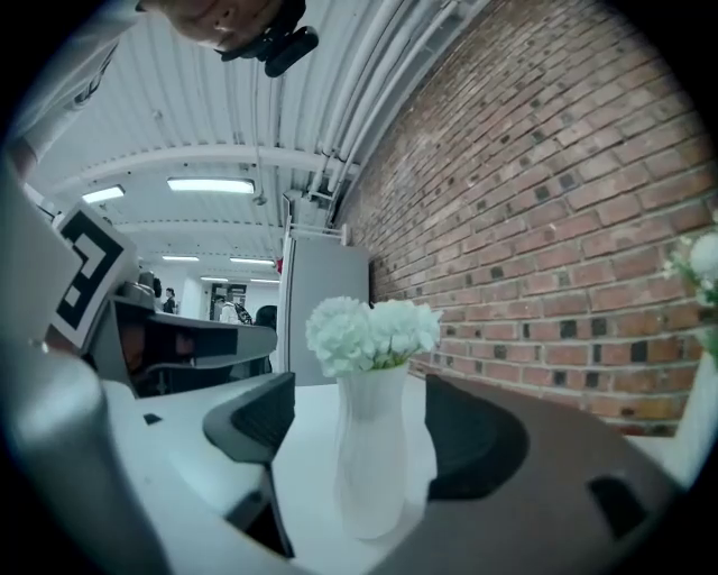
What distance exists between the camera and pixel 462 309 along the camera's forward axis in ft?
1.750

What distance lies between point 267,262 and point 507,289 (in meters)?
4.287

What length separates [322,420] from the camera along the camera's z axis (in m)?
0.372

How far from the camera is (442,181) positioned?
2.065 feet

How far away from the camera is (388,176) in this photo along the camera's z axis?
1.079m

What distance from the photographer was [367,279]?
111.3cm

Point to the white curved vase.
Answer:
(369, 461)

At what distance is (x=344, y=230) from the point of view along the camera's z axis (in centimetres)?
173.7

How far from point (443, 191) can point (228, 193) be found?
3.037 m

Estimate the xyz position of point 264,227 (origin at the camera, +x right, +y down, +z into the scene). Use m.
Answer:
(-1.939, -1.222, 3.057)

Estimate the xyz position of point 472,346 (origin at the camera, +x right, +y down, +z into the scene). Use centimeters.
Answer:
(36.8, 19.1, 47.7)

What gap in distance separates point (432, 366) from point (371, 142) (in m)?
1.994

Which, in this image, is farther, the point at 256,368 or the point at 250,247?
the point at 250,247

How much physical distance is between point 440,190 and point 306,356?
3.493 ft

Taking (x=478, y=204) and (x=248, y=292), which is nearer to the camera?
(x=478, y=204)

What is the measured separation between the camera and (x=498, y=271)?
1.381 ft

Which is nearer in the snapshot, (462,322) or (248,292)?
(462,322)

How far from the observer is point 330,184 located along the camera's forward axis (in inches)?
69.50

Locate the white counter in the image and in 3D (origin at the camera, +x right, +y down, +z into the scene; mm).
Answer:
(310, 439), at (-109, 331, 288)
